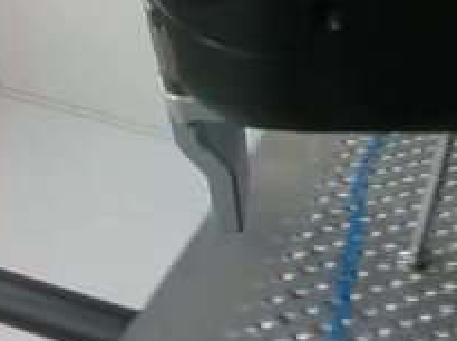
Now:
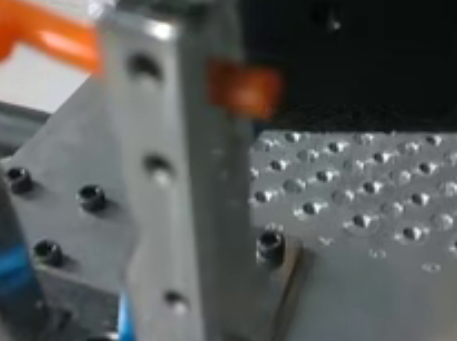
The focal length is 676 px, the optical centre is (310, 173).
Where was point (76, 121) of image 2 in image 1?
[155, 329]
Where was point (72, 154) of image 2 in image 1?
out of view
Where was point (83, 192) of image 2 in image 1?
out of view
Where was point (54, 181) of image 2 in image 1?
out of view
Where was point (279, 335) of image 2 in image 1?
out of view
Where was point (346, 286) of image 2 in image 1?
out of view
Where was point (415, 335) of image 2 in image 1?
out of view
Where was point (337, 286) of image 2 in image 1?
out of view
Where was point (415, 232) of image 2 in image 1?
out of view
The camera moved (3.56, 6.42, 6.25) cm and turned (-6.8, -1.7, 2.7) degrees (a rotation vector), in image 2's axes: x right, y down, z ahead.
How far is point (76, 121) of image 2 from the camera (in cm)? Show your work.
In image 1: (155, 329)
Lens distortion: small
Corrected for the turn = (155, 329) rotated by (6.8, 1.7, -2.7) degrees = (184, 252)
Disparity in y = 252 - 121 = 131 px
Pixels from centre = 252 - 173 = 79 px
Depth = (focal length * move down - pixels from centre * move ahead) / disparity = (676 * 6.42 - 79 * 6.25) / 131 = (4339.92 - 493.75) / 131 = 3846.17 / 131 = 29.4 cm
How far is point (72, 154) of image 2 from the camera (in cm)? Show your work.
In image 1: out of view, so can't triangulate
Estimated depth ~ 28.0 cm
